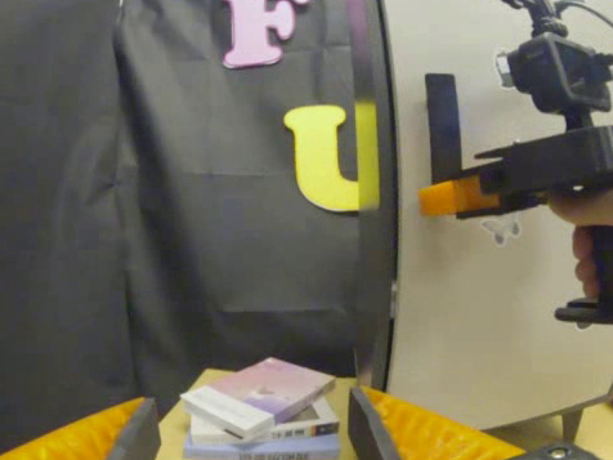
What's the distance to the point at (410, 259) from the camera position? I need it in cm. Number only.
=> 45
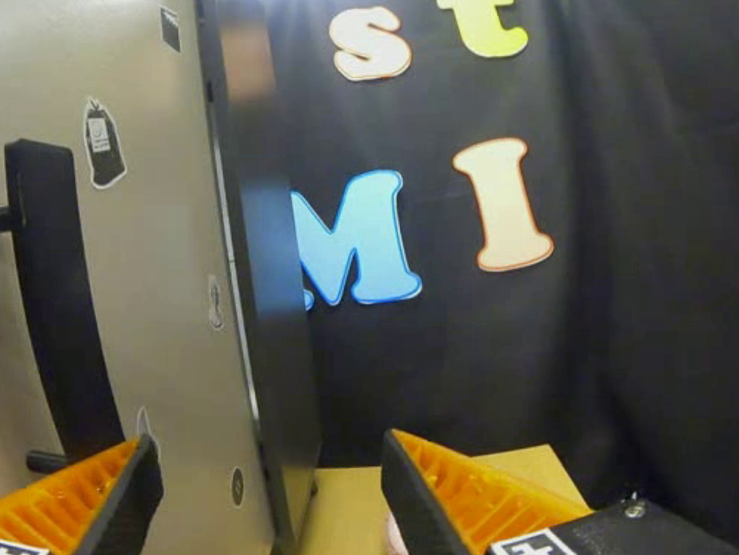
What's the distance to the point at (531, 186) from the camera position? I need it in cm. Number only.
=> 89
